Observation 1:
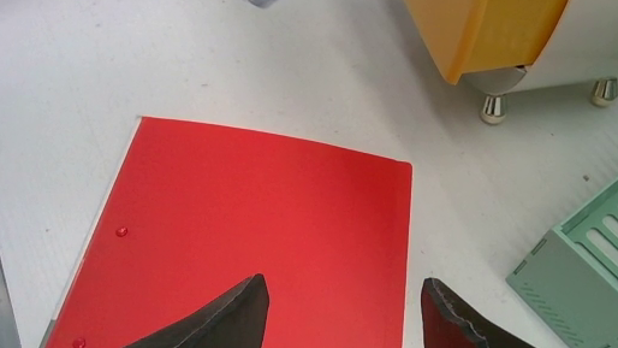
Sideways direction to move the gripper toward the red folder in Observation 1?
left

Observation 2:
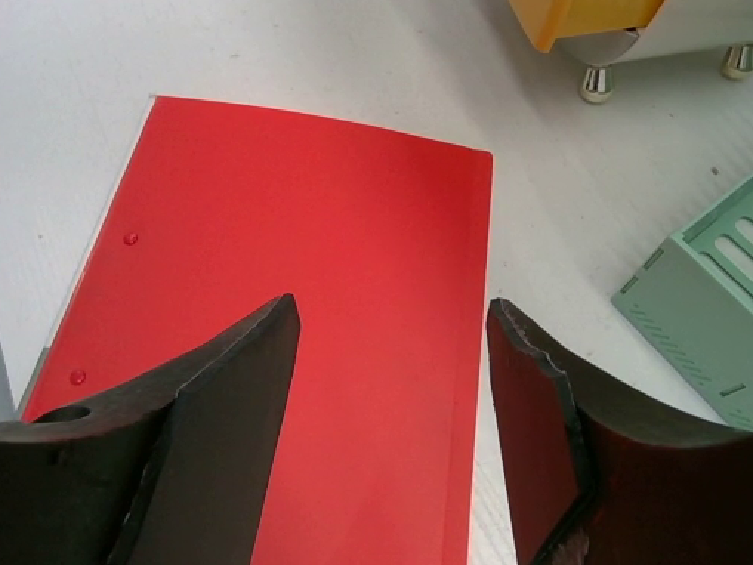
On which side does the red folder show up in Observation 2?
left

